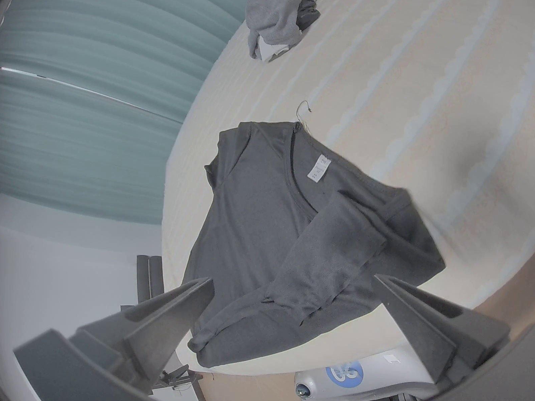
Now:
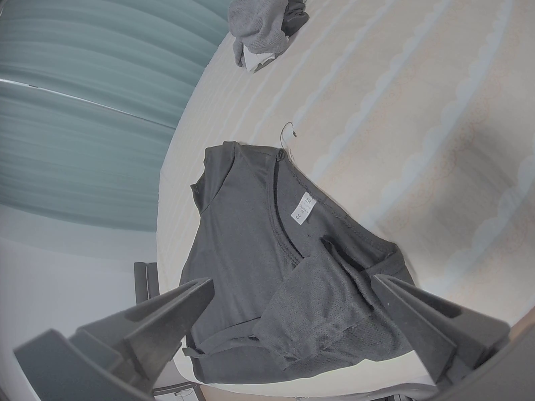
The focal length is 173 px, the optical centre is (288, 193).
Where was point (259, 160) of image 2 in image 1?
[276, 133]
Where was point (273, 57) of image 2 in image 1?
[287, 48]
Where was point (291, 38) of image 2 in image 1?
[304, 31]
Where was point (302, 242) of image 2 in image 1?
[317, 199]
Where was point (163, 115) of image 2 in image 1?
[170, 109]
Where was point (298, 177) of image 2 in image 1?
[314, 144]
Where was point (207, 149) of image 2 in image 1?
[221, 133]
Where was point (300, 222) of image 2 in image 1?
[316, 180]
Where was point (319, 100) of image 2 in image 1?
[331, 81]
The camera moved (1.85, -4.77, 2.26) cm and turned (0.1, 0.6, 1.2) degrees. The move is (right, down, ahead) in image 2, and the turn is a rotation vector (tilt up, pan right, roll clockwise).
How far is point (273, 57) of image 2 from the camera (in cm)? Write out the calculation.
In image 1: (287, 48)
Lens distortion: too large to triangulate
Estimated depth ≈ 30.6 cm
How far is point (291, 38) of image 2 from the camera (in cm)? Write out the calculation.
In image 1: (304, 31)
Lens distortion: too large to triangulate
Estimated depth ≈ 29.0 cm
